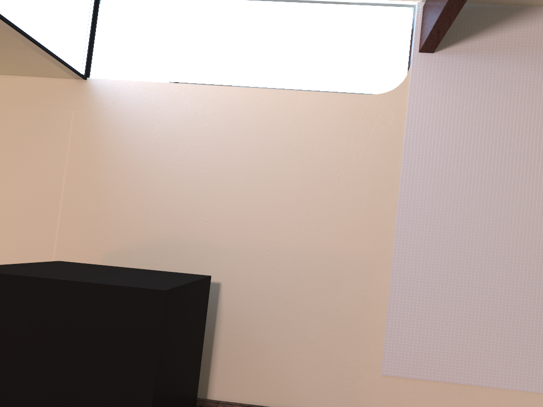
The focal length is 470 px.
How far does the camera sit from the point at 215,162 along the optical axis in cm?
291

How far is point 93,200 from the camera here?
296 cm

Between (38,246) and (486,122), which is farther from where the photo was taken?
(38,246)

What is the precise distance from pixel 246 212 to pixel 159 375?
1274 mm

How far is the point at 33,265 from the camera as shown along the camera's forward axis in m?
2.25

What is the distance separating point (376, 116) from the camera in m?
2.85

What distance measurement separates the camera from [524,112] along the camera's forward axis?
2775 millimetres

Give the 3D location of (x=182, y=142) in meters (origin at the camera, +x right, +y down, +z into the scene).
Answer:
(-0.56, -0.50, 2.94)

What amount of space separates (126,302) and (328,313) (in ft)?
4.55

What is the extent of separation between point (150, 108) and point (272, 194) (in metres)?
0.96

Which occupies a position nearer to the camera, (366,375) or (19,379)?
(19,379)

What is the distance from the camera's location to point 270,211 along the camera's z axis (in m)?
2.86

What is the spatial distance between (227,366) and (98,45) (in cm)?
225

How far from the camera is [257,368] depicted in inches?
112

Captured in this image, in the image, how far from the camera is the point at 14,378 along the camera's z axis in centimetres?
180

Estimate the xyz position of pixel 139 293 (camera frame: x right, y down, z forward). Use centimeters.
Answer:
(-50, 27, 177)

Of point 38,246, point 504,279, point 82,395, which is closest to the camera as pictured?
point 82,395

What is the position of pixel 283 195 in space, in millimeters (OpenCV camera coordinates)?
(76, -164, 2859)

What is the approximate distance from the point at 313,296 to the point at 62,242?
161 centimetres

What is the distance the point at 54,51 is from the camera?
9.00 feet

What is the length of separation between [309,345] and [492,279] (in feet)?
3.72

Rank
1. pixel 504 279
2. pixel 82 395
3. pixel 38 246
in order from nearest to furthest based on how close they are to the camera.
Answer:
1. pixel 82 395
2. pixel 504 279
3. pixel 38 246

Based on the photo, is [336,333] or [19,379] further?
[336,333]
